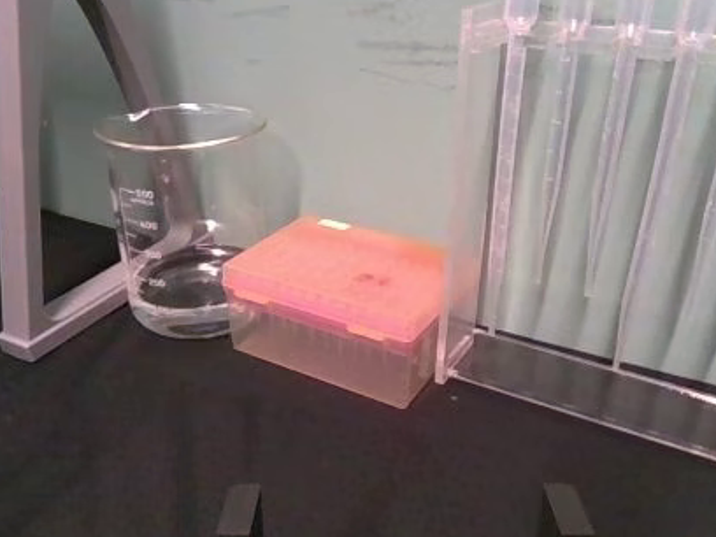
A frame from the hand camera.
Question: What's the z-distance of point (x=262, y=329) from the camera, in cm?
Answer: 37.6

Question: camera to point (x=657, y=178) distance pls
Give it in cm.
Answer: 32.9

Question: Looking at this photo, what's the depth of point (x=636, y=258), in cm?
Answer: 35.2

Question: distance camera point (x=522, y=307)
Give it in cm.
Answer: 40.0

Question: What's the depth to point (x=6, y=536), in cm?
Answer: 27.6

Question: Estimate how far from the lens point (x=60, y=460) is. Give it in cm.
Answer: 31.4

